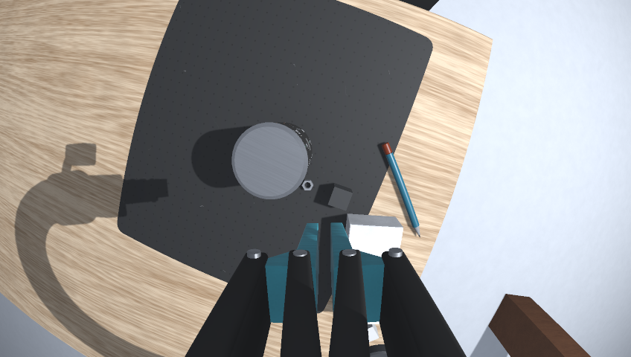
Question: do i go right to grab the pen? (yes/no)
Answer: Yes.

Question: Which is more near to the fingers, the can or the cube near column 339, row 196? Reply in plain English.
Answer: That's the can.

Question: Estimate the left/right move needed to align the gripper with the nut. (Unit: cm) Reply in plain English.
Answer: Probably 2.1 cm to the left.

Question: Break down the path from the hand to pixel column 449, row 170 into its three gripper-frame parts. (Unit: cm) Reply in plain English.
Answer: Go 17.2 cm to the right, 0.0 cm up and 25.7 cm forward.

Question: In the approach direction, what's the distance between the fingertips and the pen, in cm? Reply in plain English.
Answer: 24.7 cm ahead.

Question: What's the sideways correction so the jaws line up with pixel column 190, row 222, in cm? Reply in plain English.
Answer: Approximately 19.3 cm to the left.

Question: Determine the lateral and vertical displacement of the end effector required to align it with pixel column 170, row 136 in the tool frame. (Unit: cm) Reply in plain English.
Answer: You'd go 21.4 cm to the left and 4.8 cm up.

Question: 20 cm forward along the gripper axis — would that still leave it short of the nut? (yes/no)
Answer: Yes.

